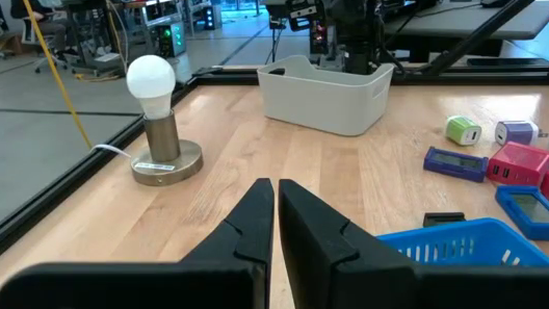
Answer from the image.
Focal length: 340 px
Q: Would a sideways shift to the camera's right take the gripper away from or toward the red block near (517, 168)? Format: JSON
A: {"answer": "toward"}
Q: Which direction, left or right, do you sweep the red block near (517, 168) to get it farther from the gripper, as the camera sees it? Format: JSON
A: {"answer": "right"}
